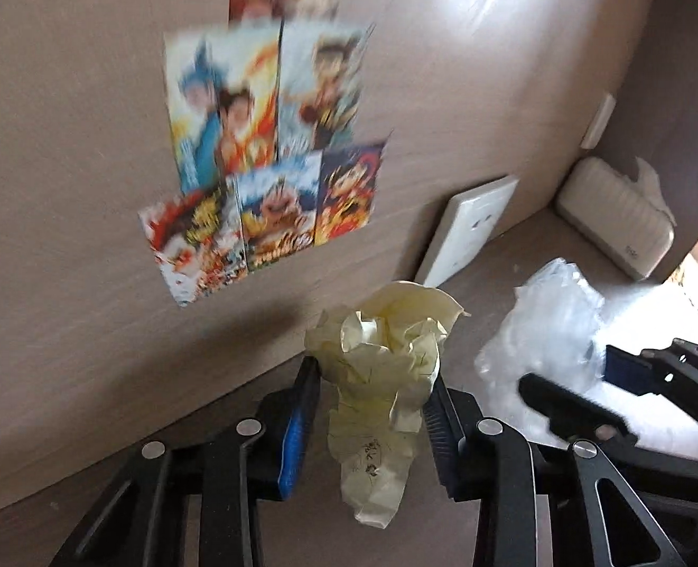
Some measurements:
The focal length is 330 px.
Operator: Determine whether the spot at pixel <206, 491> is located at a distance greater than 0.03 metres from the camera.
Robot: Yes
Operator: What's the camera's distance to the spot at pixel <330, 164>? I need it in m.
Robot: 0.100
Operator: Looking at this photo, what's the depth of the crumpled yellow paper at <386, 353>? I need it in m.
Robot: 0.094
Operator: Could you check which is nearer to the camera, the spot at pixel <169, 199> or the spot at pixel <378, 176>?
Robot: spot at pixel <169, 199>
Operator: the camera and the spot at pixel <418, 97> more than 0.2 metres apart?
Robot: No
